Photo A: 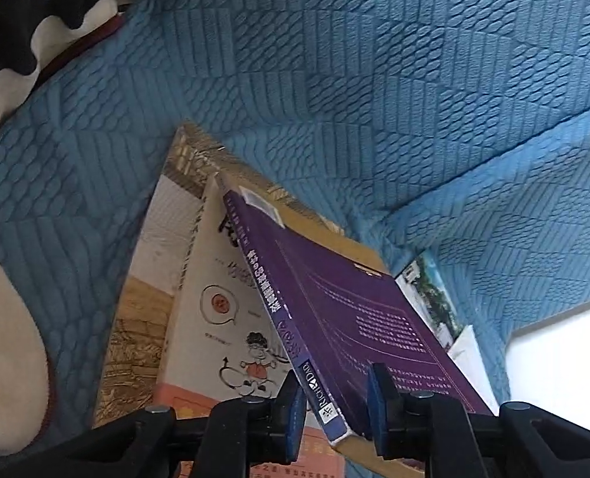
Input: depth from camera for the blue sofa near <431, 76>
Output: 38 centimeters.
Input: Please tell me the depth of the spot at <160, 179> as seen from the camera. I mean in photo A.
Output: 29 centimeters.
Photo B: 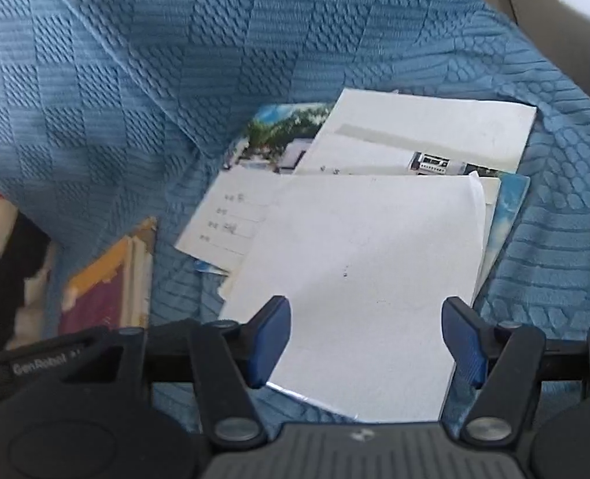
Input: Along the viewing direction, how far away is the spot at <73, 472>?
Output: 5 centimeters.
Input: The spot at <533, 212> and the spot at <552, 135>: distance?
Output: 6 centimeters.
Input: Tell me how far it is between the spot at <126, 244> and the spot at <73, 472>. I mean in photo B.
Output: 42 centimeters.
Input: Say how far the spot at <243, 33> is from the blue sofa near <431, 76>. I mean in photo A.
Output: 18 centimeters.
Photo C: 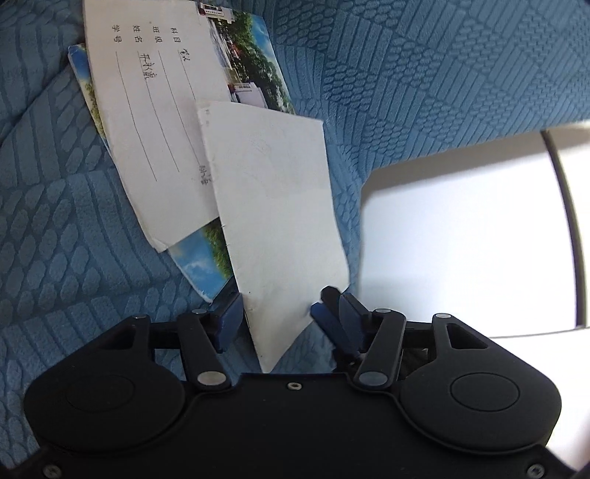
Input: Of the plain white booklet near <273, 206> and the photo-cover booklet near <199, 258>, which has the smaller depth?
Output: The photo-cover booklet.
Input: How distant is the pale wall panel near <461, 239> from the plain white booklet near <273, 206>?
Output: 32 centimeters.
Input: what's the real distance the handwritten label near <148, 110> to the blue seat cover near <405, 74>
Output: 26 centimeters.
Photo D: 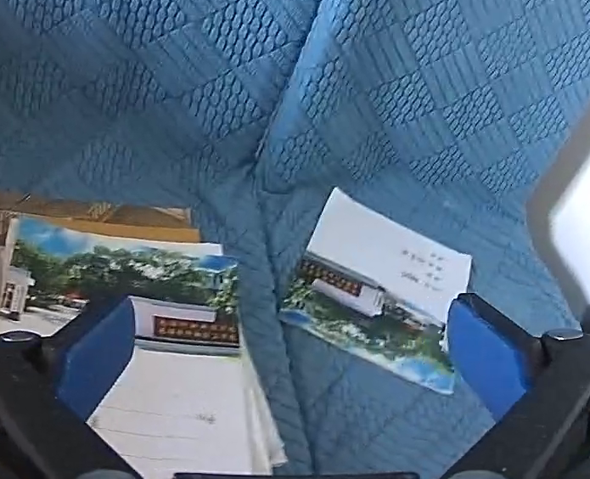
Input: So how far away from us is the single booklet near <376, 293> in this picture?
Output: 60 centimeters.
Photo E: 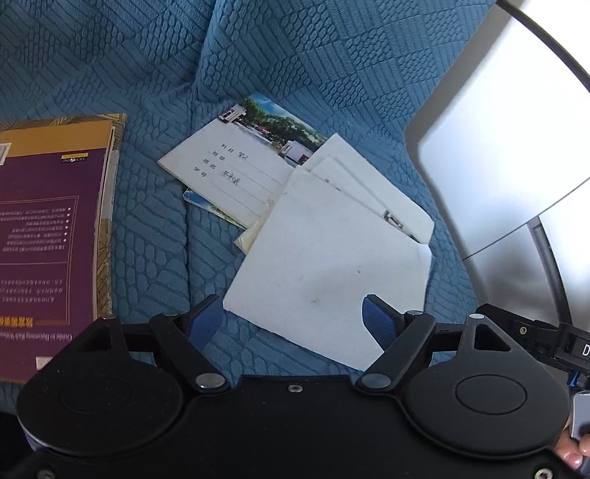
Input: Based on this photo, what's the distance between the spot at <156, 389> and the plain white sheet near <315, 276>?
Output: 21 centimeters.
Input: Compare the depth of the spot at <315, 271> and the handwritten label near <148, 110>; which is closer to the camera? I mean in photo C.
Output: The handwritten label near <148, 110>.
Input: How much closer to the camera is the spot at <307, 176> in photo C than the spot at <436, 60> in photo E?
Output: 7 centimeters.
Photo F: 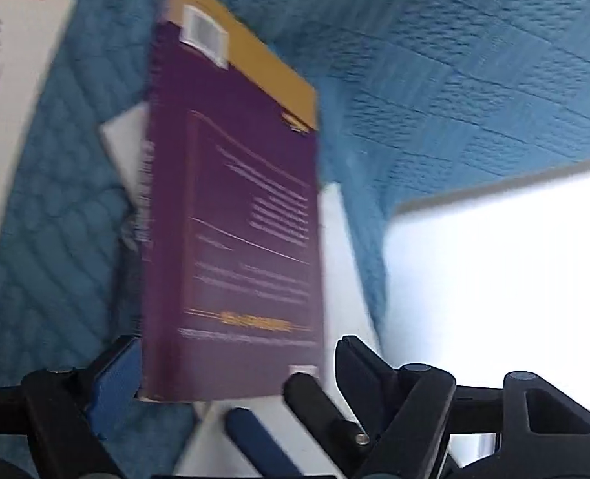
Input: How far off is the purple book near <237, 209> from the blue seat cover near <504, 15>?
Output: 22 centimeters.
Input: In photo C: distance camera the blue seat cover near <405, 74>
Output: 25 centimeters.
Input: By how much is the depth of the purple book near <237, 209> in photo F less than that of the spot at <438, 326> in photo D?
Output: 36 centimeters.
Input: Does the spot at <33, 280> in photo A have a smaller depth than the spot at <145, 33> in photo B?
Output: Yes.
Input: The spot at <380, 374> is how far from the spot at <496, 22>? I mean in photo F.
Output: 27 centimeters.
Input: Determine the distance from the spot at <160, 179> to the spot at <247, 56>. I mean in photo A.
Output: 16 centimeters.
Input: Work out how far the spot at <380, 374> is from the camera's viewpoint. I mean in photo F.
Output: 11 centimeters.
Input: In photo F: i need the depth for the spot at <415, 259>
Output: 61 centimeters.
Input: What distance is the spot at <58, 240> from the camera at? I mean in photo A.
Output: 22 centimeters.
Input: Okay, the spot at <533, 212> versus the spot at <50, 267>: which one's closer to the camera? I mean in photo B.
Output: The spot at <533, 212>.
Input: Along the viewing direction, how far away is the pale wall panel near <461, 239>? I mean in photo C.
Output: 37 centimeters.
